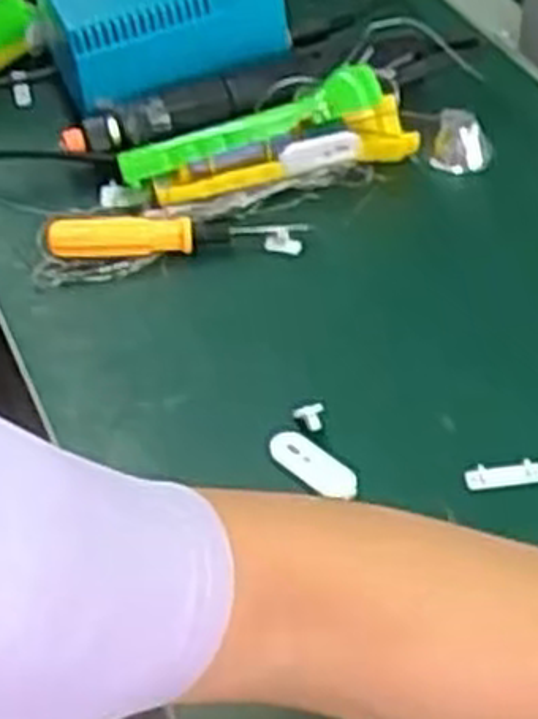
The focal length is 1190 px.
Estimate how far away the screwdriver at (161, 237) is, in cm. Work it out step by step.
Edge pixels: (44, 230), (308, 230)
True size across the view ~ 15.2 cm
Apparent size = 308 - 44 = 264 px
Depth = focal length * true size / apparent size = 1190 * 15.2 / 264 = 68.5 cm
